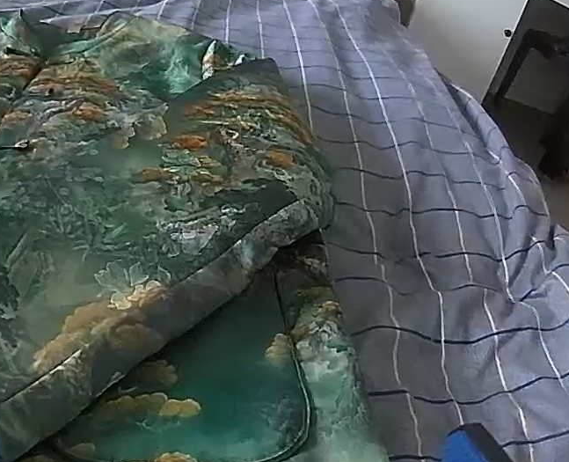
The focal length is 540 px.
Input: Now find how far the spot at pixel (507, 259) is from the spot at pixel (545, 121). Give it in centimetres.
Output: 217.1 centimeters
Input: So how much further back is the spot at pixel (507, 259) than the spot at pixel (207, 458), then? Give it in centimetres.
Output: 24.1 centimeters
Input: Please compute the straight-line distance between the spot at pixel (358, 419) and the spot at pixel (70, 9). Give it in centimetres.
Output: 69.1 centimeters
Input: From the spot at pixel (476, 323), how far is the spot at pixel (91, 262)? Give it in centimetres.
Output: 29.8 centimeters
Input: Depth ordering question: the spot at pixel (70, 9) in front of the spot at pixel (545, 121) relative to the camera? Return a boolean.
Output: true
